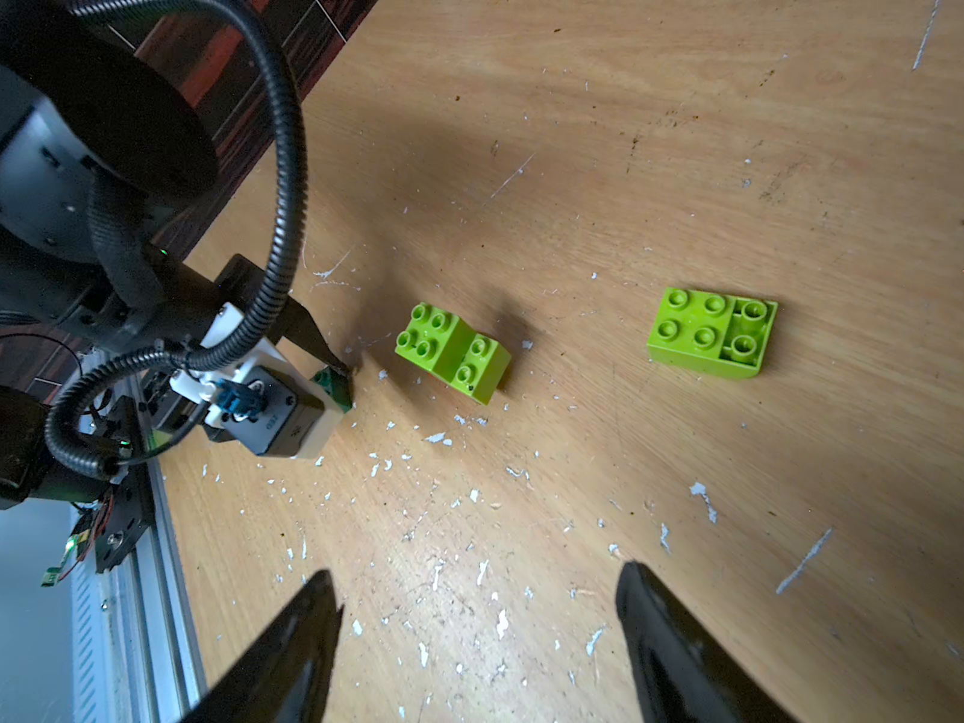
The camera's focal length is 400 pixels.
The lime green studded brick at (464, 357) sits 22.6 cm from the camera.
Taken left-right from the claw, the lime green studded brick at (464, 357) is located 0.5 cm to the left.
